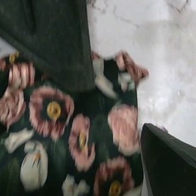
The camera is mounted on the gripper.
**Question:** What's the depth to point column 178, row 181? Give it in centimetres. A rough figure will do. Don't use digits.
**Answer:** Ten centimetres

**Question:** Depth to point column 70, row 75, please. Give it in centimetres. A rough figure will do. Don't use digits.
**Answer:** Eleven centimetres

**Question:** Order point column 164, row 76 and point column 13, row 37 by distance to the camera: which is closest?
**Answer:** Point column 13, row 37

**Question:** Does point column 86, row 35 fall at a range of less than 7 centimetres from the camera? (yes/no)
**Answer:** No

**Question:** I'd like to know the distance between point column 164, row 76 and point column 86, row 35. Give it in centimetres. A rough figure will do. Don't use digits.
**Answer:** Eight centimetres

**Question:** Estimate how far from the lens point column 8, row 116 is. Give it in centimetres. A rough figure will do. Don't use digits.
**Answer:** Ten centimetres

